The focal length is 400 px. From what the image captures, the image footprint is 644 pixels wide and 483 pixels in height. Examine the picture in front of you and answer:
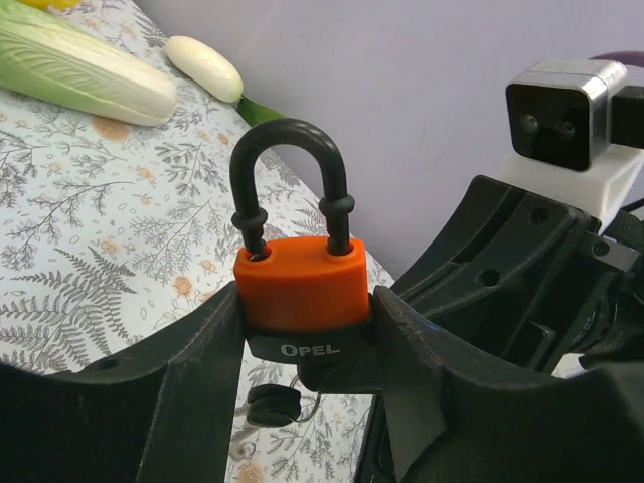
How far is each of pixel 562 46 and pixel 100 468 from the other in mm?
659

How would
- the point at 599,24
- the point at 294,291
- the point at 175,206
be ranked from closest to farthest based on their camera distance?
1. the point at 294,291
2. the point at 175,206
3. the point at 599,24

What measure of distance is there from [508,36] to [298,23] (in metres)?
0.30

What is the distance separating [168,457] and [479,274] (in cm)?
13.5

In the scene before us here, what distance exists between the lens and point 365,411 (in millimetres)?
502

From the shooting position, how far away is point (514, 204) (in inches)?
7.05

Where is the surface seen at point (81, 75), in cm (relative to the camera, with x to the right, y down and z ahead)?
(-23.6, -17.1, 39.5)

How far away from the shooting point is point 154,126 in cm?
50.9

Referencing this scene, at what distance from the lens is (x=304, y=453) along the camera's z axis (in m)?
0.41

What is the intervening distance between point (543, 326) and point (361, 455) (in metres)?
0.36

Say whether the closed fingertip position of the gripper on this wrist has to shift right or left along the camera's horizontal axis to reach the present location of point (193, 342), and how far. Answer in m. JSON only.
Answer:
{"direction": "left", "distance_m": 0.026}

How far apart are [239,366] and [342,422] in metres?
0.37

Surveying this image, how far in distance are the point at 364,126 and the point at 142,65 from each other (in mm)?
345

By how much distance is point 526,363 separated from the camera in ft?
0.54

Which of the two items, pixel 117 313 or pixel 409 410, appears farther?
pixel 117 313

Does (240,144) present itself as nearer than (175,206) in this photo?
Yes

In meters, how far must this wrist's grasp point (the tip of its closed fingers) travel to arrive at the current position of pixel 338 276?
0.03

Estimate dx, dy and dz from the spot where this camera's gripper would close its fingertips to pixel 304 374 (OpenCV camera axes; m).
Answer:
(-0.002, 0.032, 0.004)

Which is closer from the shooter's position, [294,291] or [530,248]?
[294,291]

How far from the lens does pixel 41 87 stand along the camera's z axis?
0.39 metres

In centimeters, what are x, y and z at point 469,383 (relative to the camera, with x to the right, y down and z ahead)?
(2.4, 2.1, 6.0)

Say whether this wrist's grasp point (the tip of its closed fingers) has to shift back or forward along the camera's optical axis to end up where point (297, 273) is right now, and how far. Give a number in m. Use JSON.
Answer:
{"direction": "back", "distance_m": 0.031}

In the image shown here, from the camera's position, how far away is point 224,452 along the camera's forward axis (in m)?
0.12

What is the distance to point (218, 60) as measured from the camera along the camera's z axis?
23.84 inches

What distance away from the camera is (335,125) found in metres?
0.66

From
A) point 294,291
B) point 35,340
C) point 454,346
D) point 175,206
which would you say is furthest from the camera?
point 175,206

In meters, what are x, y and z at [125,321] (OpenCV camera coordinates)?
(-0.170, 0.069, 0.352)
